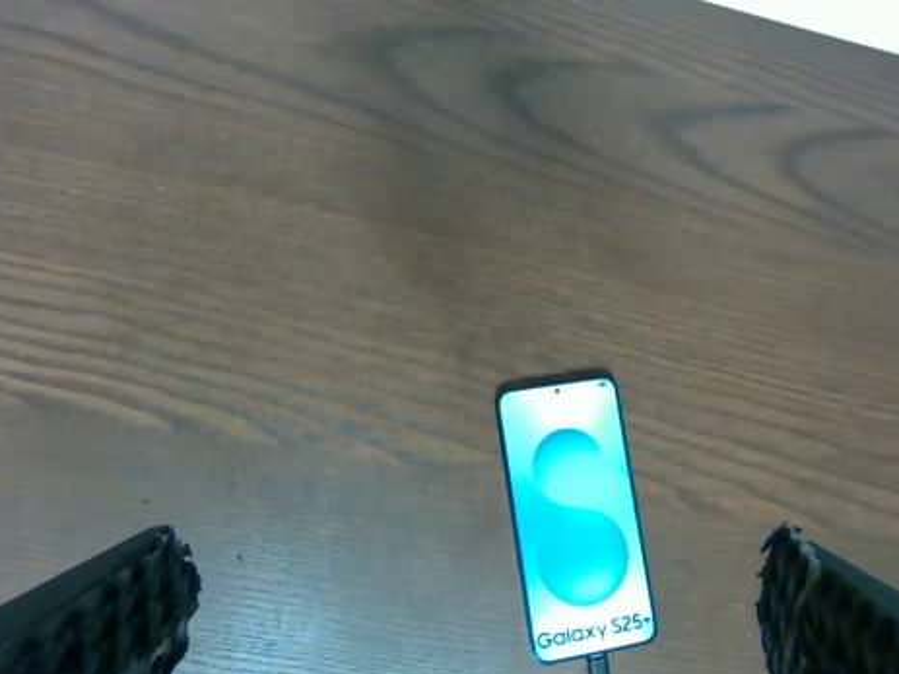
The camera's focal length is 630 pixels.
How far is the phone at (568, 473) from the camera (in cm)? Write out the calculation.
True size ~ 16.0 cm
Endpoints: (553, 376), (596, 652)
Size in the image = sqrt((596 - 553)**2 + (652 - 376)**2) = 279 px
Distance from the camera = focal length * true size / size in the image = 630 * 16.0 / 279 = 36.1 cm
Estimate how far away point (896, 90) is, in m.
0.458
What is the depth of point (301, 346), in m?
0.365
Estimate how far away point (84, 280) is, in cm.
35.2
